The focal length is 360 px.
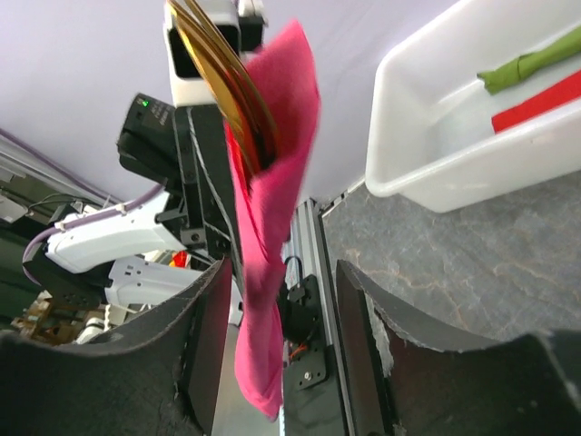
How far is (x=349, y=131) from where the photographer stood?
0.71 metres

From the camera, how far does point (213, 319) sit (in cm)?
10.8

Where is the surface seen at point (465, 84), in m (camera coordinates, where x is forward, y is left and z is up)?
(0.596, -0.299, 0.227)

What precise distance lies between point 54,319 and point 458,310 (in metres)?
5.00

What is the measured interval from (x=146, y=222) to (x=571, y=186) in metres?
0.48

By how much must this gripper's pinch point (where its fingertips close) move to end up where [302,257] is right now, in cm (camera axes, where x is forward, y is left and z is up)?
(58.5, -3.0, -5.9)

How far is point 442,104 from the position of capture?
621 millimetres

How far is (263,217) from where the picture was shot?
0.12m

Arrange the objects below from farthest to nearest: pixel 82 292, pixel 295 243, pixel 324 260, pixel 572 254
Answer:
pixel 295 243 > pixel 324 260 > pixel 82 292 > pixel 572 254

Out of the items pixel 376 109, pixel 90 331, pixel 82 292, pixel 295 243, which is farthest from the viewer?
pixel 90 331

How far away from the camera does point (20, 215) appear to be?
2.217 ft

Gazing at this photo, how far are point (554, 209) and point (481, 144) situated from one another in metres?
0.13

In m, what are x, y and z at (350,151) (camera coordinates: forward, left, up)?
(0.748, -0.130, 0.142)

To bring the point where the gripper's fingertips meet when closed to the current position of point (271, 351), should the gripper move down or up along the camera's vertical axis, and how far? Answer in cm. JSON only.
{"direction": "down", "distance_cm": 4.8}

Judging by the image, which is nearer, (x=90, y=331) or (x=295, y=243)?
(x=295, y=243)

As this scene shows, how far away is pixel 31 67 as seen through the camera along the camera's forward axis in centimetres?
59.2

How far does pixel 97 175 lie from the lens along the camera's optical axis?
74.3cm

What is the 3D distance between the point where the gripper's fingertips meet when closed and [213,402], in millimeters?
58

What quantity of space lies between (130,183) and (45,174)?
15.8 centimetres

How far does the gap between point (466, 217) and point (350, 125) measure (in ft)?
1.02

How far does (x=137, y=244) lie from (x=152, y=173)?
111 millimetres

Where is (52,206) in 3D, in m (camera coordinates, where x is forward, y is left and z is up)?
(0.709, 0.477, 0.025)

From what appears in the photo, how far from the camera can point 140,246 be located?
1.317ft

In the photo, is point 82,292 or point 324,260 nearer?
point 82,292

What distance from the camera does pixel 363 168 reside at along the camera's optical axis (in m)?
0.76

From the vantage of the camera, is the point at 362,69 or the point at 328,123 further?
the point at 328,123

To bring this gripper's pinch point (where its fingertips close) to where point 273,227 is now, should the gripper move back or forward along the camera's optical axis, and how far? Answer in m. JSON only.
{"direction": "back", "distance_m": 0.027}
